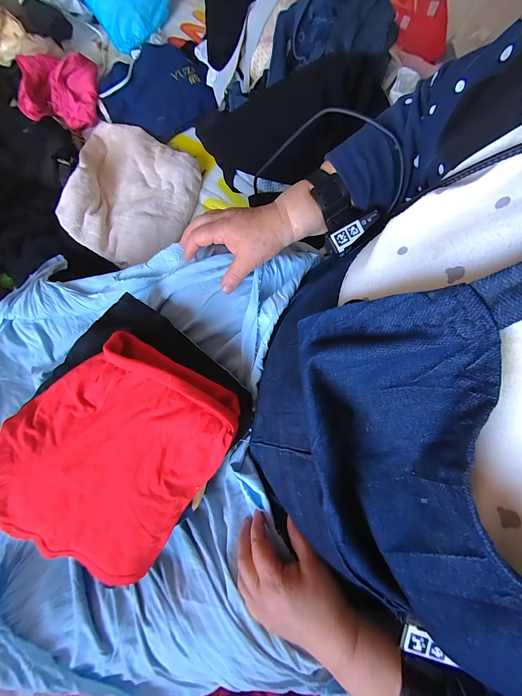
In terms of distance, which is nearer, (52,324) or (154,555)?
(154,555)

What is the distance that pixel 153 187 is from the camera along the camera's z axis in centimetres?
61.1

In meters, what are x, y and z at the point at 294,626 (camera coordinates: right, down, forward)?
(0.033, 0.275, 0.285)

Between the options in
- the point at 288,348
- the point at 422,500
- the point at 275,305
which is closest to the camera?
the point at 422,500

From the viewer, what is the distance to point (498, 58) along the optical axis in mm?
190

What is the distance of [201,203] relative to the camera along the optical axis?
2.136ft

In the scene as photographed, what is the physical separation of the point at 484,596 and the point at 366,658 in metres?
0.191

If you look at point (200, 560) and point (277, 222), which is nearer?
point (277, 222)

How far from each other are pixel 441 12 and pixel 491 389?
1800 millimetres

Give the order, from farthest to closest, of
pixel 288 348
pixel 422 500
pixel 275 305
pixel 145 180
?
pixel 145 180 > pixel 275 305 > pixel 288 348 > pixel 422 500

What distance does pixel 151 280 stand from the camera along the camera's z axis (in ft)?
1.398

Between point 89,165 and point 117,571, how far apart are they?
0.743 m

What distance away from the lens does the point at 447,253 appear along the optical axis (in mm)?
174

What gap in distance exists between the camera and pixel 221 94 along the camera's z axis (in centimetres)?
60.2

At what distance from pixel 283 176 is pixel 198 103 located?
32.6 centimetres

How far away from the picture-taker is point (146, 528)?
0.346 meters

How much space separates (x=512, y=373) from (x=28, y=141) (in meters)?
0.968

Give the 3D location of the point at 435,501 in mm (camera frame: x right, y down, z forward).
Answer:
(108, 94, 176)

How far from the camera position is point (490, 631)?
0.145 m

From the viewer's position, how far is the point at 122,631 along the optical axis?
374mm

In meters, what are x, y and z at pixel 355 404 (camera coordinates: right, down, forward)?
(0.072, 0.043, 0.216)

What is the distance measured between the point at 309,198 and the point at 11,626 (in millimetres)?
719
